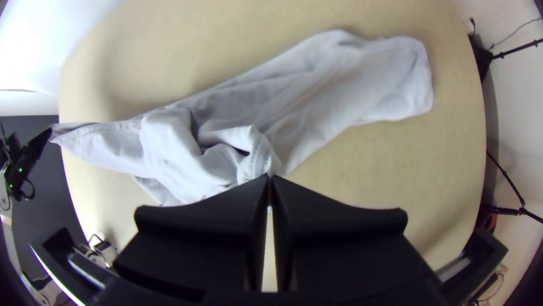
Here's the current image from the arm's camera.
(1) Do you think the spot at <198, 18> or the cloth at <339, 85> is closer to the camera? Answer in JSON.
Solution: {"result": "cloth at <339, 85>"}
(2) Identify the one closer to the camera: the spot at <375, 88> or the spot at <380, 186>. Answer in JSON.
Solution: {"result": "spot at <375, 88>"}
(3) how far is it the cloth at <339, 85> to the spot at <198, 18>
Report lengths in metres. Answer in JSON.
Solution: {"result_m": 0.252}
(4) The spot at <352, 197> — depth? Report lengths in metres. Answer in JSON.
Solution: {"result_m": 0.240}
